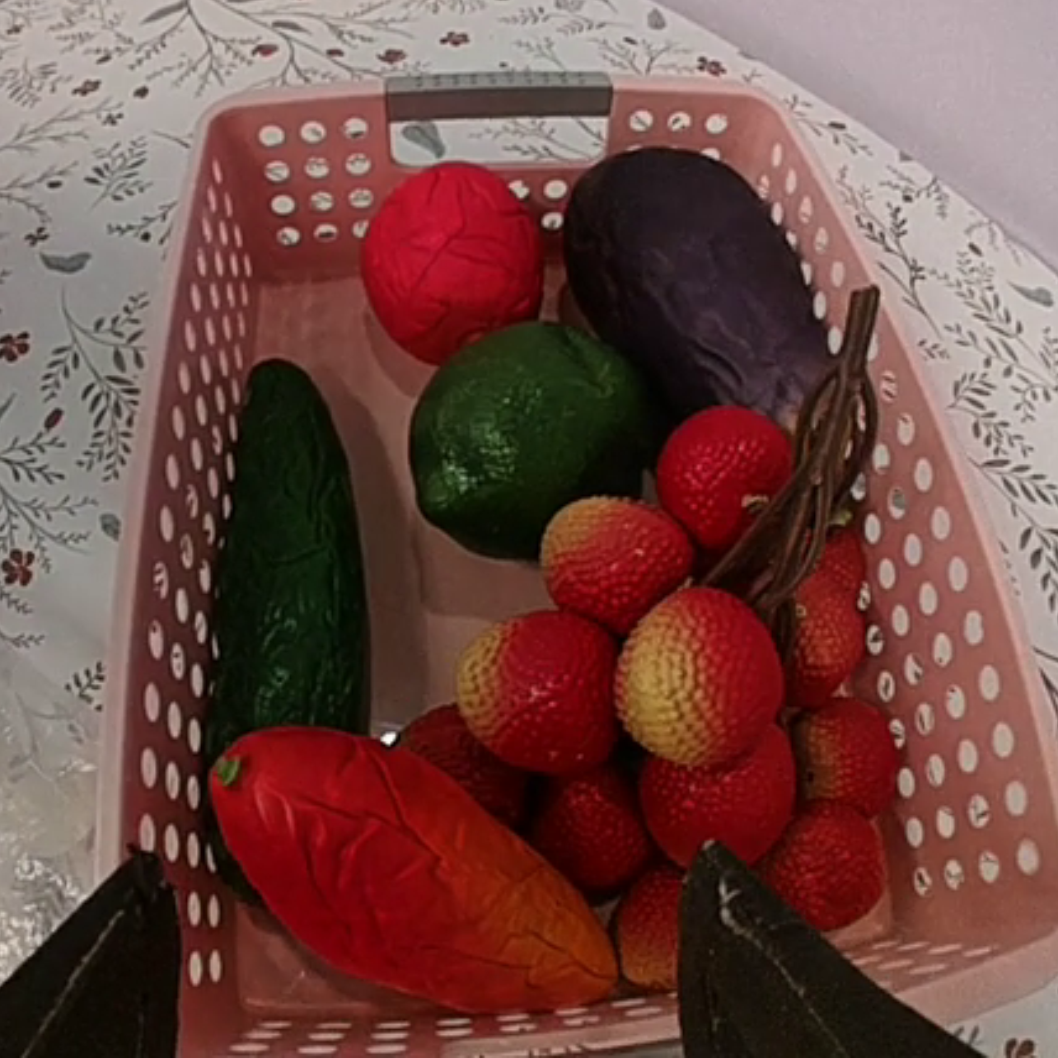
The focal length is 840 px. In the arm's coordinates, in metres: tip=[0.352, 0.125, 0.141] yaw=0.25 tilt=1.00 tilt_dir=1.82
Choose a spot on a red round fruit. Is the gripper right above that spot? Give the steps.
Red round fruit: pixel (451, 248)
Where the gripper would land: (427, 905)
Gap right in the picture ≈ 0.012 m
Gap up in the picture ≈ 0.188 m
Picture right, in the arm's axes = (cos(yaw), sin(yaw)) = (cos(0.25), sin(0.25)) = (0.969, 0.247)
Picture up, in the arm's axes = (-sin(yaw), cos(yaw)) = (-0.247, 0.969)
Move = gap right × picture right + gap up × picture up = 0.012 × (0.969, 0.247) + 0.188 × (-0.247, 0.969) = (-0.035, 0.185) m
Target = tip + move = (0.352, 0.125) + (-0.035, 0.185) = (0.317, 0.310) m
Length of the move = √((-0.035)² + 0.185²) = 0.188 m
Lined up (within 0.02 m)? 0.188 ≥ 0.02, so no
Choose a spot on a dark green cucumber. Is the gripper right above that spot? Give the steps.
Dark green cucumber: pixel (292, 574)
Where the gripper would land: (427, 905)
Gap right in the picture ≈ -0.034 m
Gap up in the picture ≈ 0.087 m
Picture right, in the arm's axes = (cos(yaw), sin(yaw)) = (cos(0.25), sin(0.25)) = (0.969, 0.247)
Picture up, in the arm's axes = (-sin(yaw), cos(yaw)) = (-0.247, 0.969)
Move = gap right × picture right + gap up × picture up = -0.034 × (0.969, 0.247) + 0.087 × (-0.247, 0.969) = (-0.054, 0.076) m
Target = tip + move = (0.352, 0.125) + (-0.054, 0.076) = (0.298, 0.201) m
Length of the move = √((-0.054)² + 0.076²) = 0.093 m
Lined up (within 0.02 m)? 0.093 ≥ 0.02, so no
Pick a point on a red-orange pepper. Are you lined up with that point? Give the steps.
Red-orange pepper: pixel (364, 846)
Where the gripper would land: (427, 905)
Gap right in the picture ≈ -0.012 m
Gap up in the picture ≈ 0.011 m
Picture right, in the arm's axes = (cos(yaw), sin(yaw)) = (cos(0.25), sin(0.25)) = (0.969, 0.247)
Picture up, in the arm's axes = (-sin(yaw), cos(yaw)) = (-0.247, 0.969)
Move = gap right × picture right + gap up × picture up = -0.012 × (0.969, 0.247) + 0.011 × (-0.247, 0.969) = (-0.014, 0.008) m
Target = tip + move = (0.352, 0.125) + (-0.014, 0.008) = (0.338, 0.133) m
Length of the move = √((-0.014)² + 0.008²) = 0.016 m
Lined up (within 0.02 m)? 0.016 < 0.02, so yes
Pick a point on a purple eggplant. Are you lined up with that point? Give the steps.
Purple eggplant: pixel (683, 268)
Where the gripper would land: (427, 905)
Gap right in the picture ≈ 0.082 m
Gap up in the picture ≈ 0.171 m
Picture right, in the arm's axes = (cos(yaw), sin(yaw)) = (cos(0.25), sin(0.25)) = (0.969, 0.247)
Picture up, in the arm's axes = (-sin(yaw), cos(yaw)) = (-0.247, 0.969)
Move = gap right × picture right + gap up × picture up = 0.082 × (0.969, 0.247) + 0.171 × (-0.247, 0.969) = (0.037, 0.186) m
Target = tip + move = (0.352, 0.125) + (0.037, 0.186) = (0.389, 0.311) m
Length of the move = √(0.037² + 0.186²) = 0.190 m
Lined up (within 0.02 m)? 0.190 ≥ 0.02, so no
